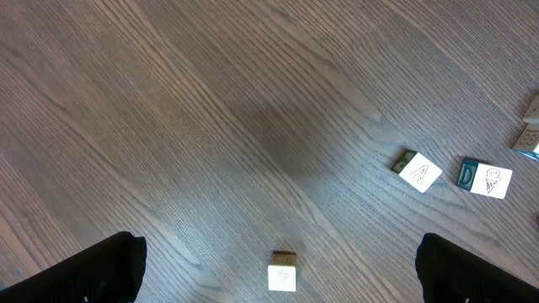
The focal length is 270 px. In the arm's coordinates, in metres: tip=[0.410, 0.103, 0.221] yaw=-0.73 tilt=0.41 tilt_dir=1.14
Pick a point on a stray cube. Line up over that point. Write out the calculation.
Stray cube: at (281, 268)
Where the gripper would land: (294, 169)
Gap right in the image ≈ -0.012 m
Gap up in the image ≈ -0.108 m
Image right, in the arm's axes = (cos(yaw), sin(yaw)) = (cos(-0.73), sin(-0.73)) = (0.745, -0.667)
Image up, in the arm's axes = (-sin(yaw), cos(yaw)) = (0.667, 0.745)
Move = gap right * image right + gap up * image up = -0.012 * (0.745, -0.667) + (-0.108) * (0.667, 0.745) = (-0.081, -0.072) m
Target = tip + move = (0.410, 0.103) + (-0.081, -0.072) = (0.329, 0.031) m
Length of the move = sqrt((-0.081)^2 + (-0.072)^2) = 0.108 m
Lined up before moving (within 0.02 m)? 0.108 >= 0.02, so no
